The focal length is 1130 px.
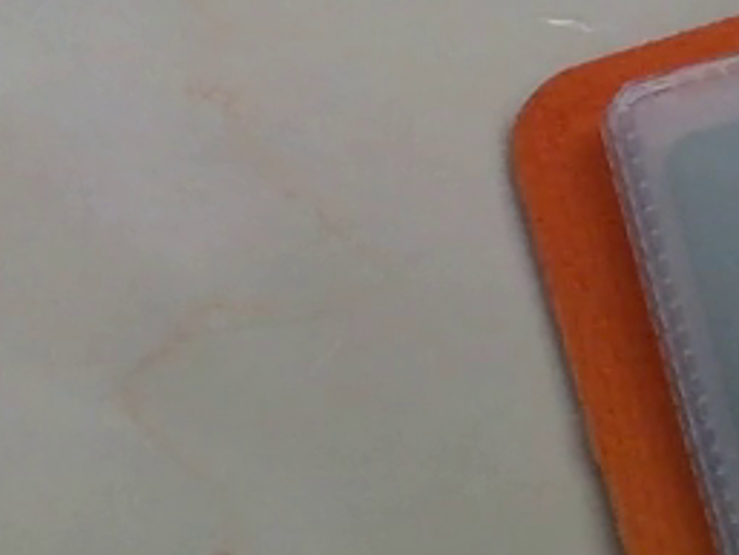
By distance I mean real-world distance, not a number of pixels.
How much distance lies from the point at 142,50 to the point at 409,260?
0.105ft

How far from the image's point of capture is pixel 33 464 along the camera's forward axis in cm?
10.2

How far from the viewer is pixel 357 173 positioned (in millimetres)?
107

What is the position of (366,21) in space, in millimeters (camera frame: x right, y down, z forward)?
(-1, -24, 107)

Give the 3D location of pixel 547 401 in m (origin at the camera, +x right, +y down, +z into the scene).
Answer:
(0.016, 0.011, 0.108)

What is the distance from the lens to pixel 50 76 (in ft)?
0.34

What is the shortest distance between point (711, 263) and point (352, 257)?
1.28 inches

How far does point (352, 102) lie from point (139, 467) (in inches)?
1.55

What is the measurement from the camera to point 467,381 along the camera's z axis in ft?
0.35

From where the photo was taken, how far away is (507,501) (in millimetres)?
107

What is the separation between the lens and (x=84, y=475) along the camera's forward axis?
4.04 inches

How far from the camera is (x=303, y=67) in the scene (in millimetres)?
107

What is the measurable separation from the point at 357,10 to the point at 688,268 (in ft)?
0.13

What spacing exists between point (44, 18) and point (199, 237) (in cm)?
2.6

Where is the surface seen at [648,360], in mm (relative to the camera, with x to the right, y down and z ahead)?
(25, 8, 107)

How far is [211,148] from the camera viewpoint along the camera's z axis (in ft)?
0.35

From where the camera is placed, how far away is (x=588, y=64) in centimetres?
10.9
